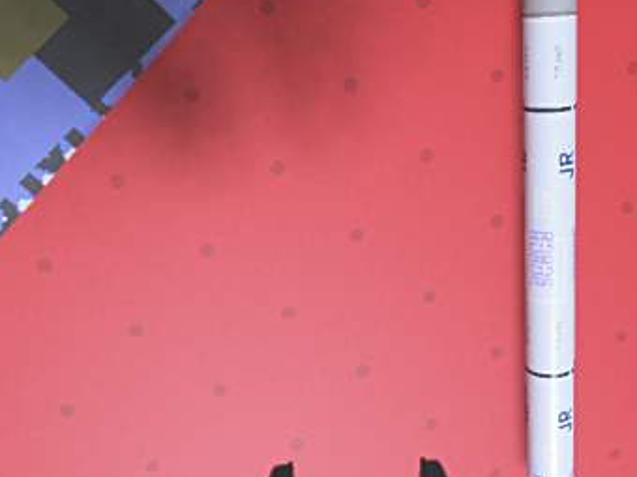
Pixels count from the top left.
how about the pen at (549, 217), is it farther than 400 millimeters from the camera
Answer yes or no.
No.

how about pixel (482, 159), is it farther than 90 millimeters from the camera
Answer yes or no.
Yes.

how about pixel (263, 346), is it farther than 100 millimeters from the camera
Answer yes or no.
Yes.

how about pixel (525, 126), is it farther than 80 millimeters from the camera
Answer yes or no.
Yes.

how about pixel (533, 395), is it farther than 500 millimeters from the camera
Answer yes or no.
No.

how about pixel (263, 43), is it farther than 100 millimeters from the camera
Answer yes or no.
Yes.

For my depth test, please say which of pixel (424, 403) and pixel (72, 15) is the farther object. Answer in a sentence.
Pixel (424, 403) is the farther one.

